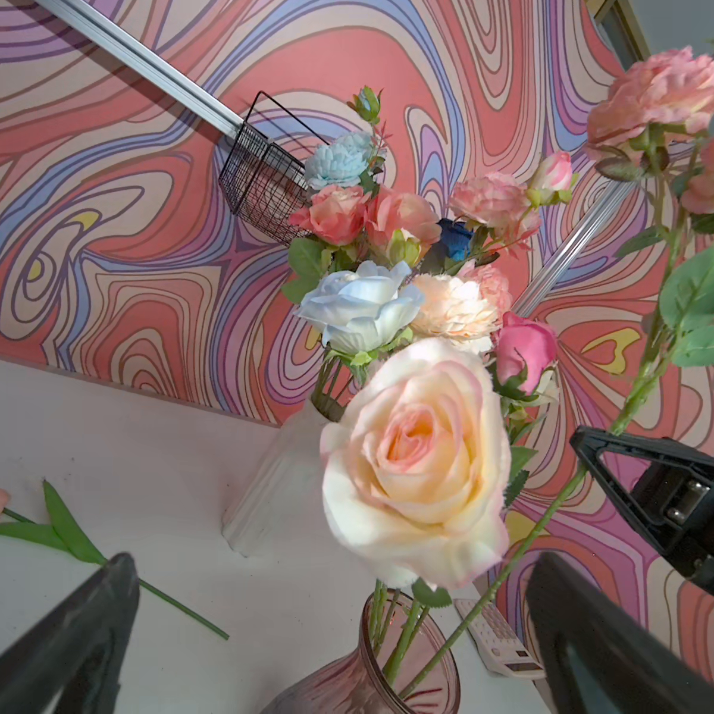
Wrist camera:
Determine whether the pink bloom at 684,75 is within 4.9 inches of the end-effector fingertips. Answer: No.
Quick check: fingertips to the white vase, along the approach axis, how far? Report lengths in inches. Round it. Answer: Along the tool axis, the white vase sits beyond the tool tip by 13 inches.
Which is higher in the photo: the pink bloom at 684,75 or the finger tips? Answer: In the photo, the pink bloom at 684,75 appears higher than the finger tips.
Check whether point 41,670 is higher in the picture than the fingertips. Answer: No.
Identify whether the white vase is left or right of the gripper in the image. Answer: To bring the tool in line with the white vase, nudge it left.
